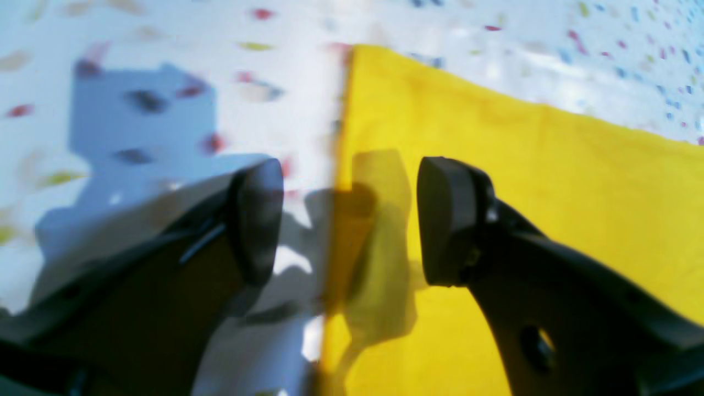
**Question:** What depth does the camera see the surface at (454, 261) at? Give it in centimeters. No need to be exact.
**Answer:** Around 8 centimeters.

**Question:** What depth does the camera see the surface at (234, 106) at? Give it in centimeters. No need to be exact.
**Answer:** Around 12 centimeters.

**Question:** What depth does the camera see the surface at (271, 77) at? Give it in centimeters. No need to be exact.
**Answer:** Around 12 centimeters.

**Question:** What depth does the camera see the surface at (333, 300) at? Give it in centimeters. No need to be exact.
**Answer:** Around 12 centimeters.

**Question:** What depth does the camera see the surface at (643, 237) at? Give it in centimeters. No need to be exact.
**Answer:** Around 20 centimeters.

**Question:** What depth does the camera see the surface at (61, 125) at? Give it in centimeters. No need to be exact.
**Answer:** Around 10 centimeters.

